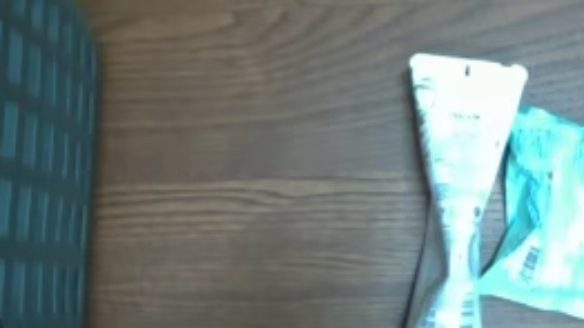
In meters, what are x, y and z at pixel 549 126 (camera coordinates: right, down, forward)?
(0.165, -0.024, 0.451)

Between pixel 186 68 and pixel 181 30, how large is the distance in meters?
0.029

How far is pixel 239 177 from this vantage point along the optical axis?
50.8 centimetres

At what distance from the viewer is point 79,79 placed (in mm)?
462

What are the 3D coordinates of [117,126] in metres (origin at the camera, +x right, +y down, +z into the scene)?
(-0.122, -0.028, 0.526)

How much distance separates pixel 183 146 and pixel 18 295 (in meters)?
0.174

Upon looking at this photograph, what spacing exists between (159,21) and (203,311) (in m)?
0.207

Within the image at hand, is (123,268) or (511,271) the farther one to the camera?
(123,268)

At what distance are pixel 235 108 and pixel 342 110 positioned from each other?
0.075m

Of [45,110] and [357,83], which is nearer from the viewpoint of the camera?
[45,110]

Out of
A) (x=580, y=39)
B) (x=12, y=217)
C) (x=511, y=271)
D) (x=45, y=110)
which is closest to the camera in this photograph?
(x=12, y=217)

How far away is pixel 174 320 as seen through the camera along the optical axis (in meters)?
0.499

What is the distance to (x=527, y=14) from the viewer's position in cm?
49.6

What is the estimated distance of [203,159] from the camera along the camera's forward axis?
0.513 metres

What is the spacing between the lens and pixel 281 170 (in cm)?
50.4

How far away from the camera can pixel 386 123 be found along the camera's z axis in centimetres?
49.9

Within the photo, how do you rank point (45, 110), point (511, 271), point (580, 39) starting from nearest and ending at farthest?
1. point (45, 110)
2. point (511, 271)
3. point (580, 39)

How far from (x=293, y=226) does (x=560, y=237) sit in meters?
0.174

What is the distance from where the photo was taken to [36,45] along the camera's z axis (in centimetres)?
39.5

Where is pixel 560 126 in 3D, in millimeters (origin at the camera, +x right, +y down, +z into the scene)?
(172, -24, 450)

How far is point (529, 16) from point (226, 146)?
233 millimetres

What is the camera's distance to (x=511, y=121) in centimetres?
45.7

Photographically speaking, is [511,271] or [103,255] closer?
[511,271]
